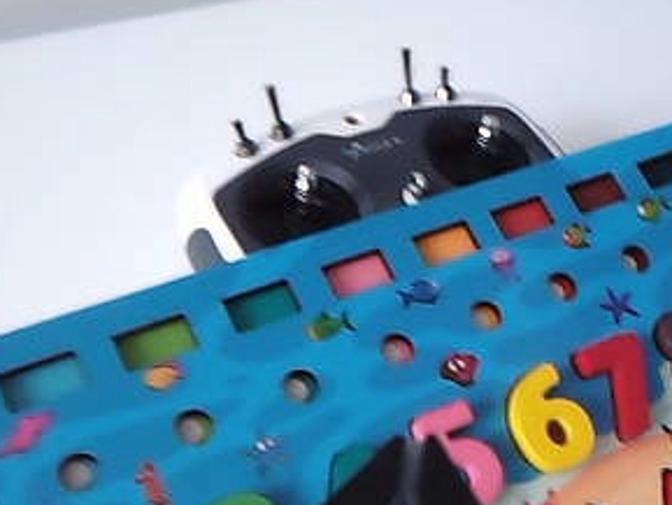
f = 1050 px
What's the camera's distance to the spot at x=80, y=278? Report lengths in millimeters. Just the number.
463
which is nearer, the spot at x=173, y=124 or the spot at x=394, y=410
spot at x=394, y=410
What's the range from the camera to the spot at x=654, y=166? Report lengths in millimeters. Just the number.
448
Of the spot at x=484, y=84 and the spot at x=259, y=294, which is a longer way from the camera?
spot at x=484, y=84
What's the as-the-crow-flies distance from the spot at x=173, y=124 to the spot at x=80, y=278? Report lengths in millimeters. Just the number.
117
